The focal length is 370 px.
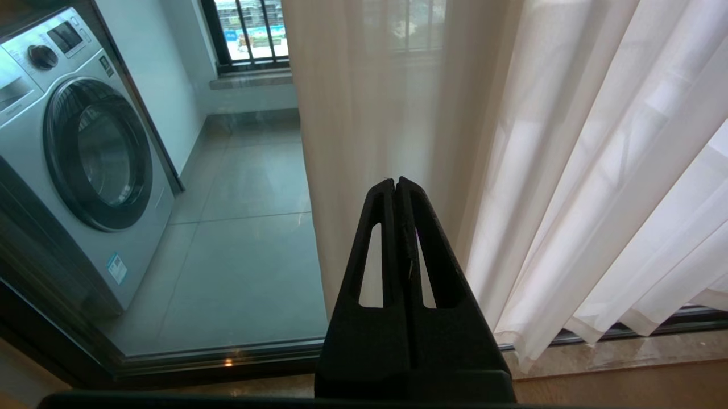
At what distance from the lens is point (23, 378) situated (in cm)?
62.8

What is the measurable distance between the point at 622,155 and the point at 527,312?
1.364 ft

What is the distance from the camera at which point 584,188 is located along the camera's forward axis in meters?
0.61

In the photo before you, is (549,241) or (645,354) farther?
(645,354)

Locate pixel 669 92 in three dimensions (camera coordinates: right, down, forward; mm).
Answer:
(421, -158, 498)

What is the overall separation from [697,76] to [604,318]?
66.9 cm

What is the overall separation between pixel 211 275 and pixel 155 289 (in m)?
0.15

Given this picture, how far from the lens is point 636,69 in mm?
475

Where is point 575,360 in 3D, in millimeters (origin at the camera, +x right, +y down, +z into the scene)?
(571, 421, 983)

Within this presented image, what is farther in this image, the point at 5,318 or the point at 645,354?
the point at 645,354

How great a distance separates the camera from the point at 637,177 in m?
0.58

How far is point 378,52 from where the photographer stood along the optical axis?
1.223 ft

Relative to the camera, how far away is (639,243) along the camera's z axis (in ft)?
2.56

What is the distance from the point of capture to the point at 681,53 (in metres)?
0.47

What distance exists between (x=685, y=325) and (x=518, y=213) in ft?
3.07

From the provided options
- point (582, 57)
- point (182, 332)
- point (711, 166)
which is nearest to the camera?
point (582, 57)

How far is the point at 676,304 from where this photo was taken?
0.91 m

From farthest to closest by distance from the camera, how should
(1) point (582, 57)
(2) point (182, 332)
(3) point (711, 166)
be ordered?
(2) point (182, 332), (3) point (711, 166), (1) point (582, 57)

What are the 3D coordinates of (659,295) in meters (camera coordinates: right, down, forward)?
(0.743, 0.223, 0.909)

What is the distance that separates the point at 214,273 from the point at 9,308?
0.44m

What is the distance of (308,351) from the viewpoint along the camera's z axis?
836mm

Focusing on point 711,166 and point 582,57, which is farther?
point 711,166

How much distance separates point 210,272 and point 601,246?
2.934 ft
